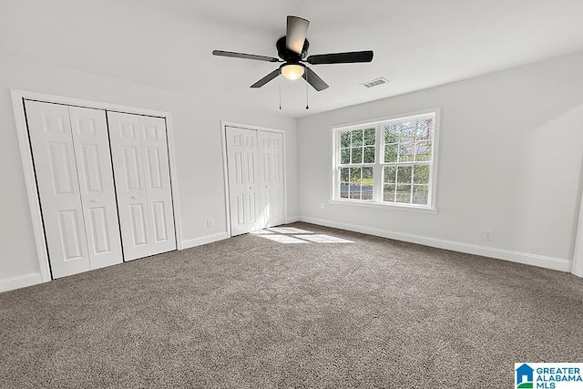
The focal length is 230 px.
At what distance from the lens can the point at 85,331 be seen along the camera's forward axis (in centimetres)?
183

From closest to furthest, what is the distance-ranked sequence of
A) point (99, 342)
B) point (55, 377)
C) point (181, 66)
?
point (55, 377)
point (99, 342)
point (181, 66)

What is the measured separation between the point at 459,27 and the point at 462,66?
92cm

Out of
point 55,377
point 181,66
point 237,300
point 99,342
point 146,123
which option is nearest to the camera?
point 55,377

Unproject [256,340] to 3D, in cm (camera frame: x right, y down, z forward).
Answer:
(-25, 106, 169)

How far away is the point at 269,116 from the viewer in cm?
477

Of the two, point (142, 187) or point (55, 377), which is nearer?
point (55, 377)

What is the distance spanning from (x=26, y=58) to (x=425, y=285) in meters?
4.82

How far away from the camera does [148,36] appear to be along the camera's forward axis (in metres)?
2.10

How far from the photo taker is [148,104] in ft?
10.8

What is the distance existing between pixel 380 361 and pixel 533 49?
3.33 m

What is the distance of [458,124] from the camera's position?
326 centimetres

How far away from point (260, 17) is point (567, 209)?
3813 mm

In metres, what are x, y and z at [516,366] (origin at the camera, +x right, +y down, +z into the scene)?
(1.37, 1.04, 1.41)

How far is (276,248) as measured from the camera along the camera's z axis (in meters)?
3.69

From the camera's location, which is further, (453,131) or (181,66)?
(453,131)

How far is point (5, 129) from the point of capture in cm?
242

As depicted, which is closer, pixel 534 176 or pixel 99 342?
pixel 99 342

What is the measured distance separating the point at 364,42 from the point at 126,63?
255 cm

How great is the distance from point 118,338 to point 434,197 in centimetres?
405

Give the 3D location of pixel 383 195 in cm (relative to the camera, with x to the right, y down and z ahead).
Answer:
(165, 2, 421)

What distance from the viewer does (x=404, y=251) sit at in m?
3.41

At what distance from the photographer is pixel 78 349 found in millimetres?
1635
